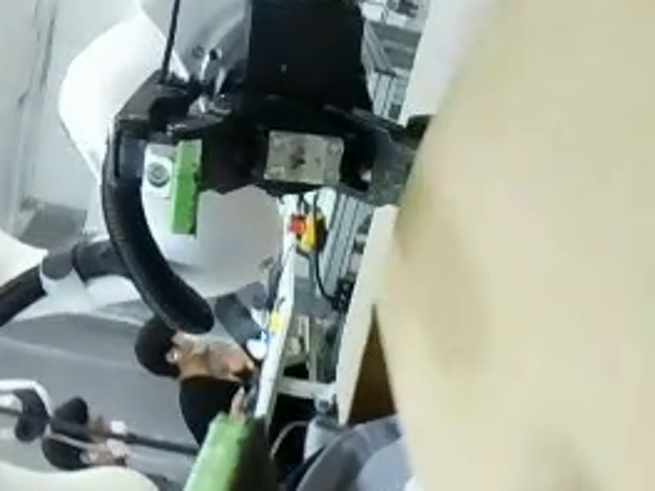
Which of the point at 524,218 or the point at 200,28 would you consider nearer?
the point at 524,218

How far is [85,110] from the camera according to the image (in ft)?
6.620

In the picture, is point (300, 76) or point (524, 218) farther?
point (300, 76)

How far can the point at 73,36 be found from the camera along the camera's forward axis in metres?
5.918

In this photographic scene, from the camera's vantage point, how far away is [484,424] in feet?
0.708

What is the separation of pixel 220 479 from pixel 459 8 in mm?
625

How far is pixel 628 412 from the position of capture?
0.520ft

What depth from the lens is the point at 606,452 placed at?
0.528 feet

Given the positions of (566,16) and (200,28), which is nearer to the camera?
(566,16)

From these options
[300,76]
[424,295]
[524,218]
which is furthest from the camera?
[300,76]

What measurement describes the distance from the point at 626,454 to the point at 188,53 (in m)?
0.332

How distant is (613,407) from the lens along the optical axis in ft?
0.541

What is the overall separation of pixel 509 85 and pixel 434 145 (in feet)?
0.202

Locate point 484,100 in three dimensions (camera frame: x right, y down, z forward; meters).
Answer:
(0.054, -0.050, 0.305)

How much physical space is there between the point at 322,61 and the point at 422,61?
44.9cm

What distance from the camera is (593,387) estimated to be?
173 mm

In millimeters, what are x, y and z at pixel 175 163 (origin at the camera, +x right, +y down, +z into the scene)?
(-58, -30, 335)

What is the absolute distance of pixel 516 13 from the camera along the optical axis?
0.302 metres

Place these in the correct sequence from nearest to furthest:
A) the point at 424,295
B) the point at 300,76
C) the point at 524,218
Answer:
the point at 524,218
the point at 424,295
the point at 300,76

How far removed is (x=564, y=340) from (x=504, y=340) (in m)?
0.031

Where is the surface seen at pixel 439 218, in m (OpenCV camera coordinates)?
(0.038, -0.009, 0.306)

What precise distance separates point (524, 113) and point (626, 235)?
8.9 centimetres

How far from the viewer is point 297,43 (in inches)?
15.45
